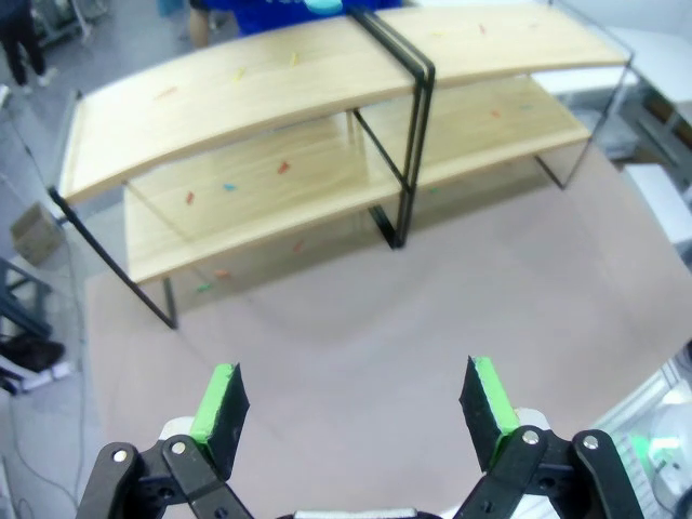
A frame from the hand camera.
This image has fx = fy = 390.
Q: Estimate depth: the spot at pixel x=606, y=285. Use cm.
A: Roughly 63.2 cm.
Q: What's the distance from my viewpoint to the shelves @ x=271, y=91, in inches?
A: 15.0 in or so.
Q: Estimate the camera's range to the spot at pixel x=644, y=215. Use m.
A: Close to 0.709 m.
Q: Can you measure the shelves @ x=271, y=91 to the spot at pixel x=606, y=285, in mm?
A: approx 662 mm
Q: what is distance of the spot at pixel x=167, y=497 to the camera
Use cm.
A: 8.6 cm.
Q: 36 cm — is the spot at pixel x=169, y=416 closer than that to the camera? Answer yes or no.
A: no
